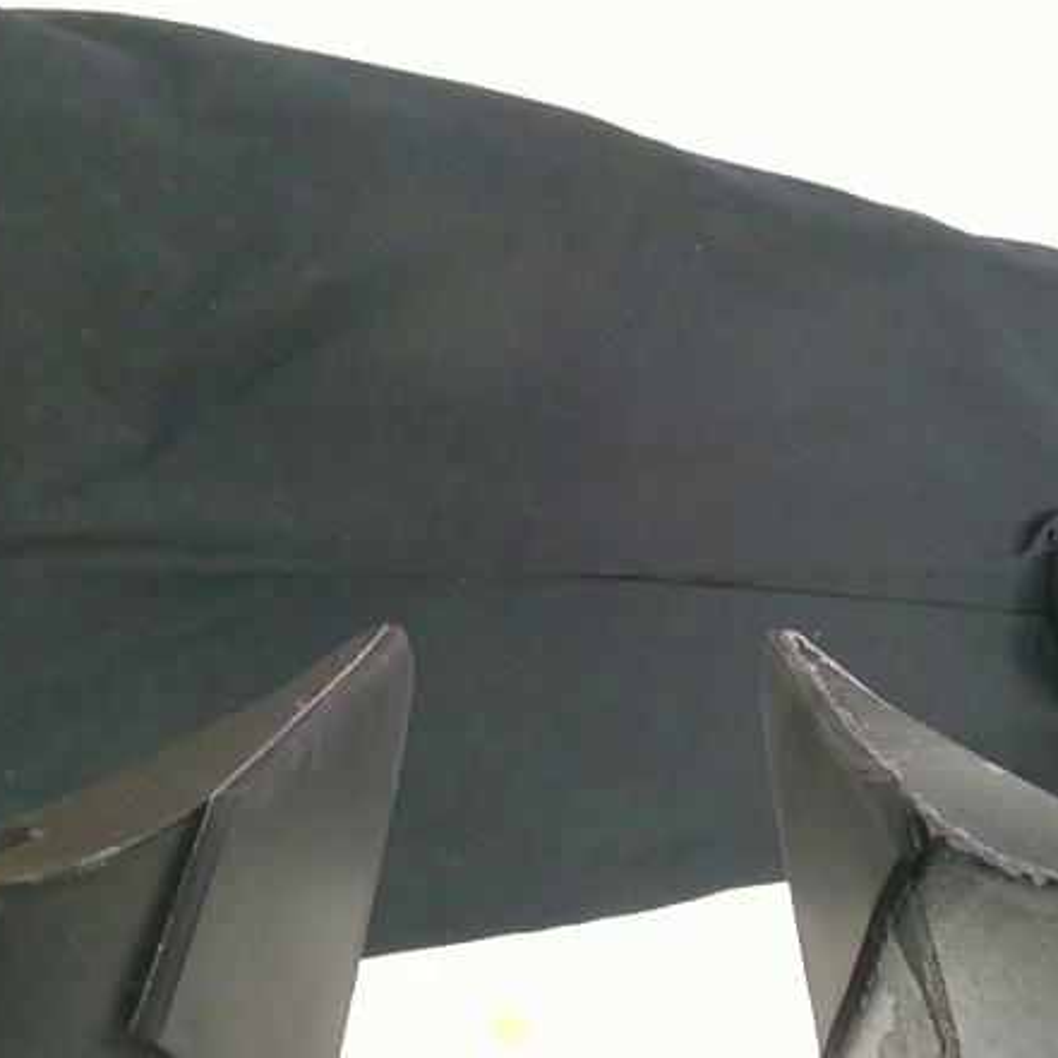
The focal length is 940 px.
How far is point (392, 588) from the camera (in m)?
0.26
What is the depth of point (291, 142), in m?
0.22
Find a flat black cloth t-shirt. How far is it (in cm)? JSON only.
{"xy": [572, 387], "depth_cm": 27.6}
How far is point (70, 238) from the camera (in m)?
0.20
